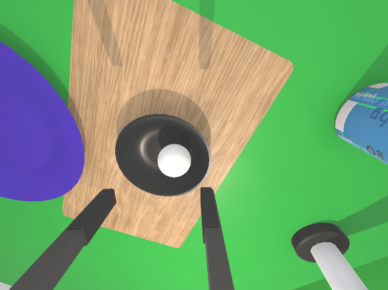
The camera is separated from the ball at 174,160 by 189 millimeters.
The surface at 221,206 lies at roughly 281 millimeters from the camera.
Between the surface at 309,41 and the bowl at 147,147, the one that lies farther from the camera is the bowl at 147,147.
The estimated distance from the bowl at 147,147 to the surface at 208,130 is 89 millimeters.
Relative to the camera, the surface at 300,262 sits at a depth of 347 millimeters.
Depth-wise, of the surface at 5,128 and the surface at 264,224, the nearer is the surface at 5,128.
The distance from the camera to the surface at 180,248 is 342 millimeters.
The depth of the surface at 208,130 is 218 millimeters.
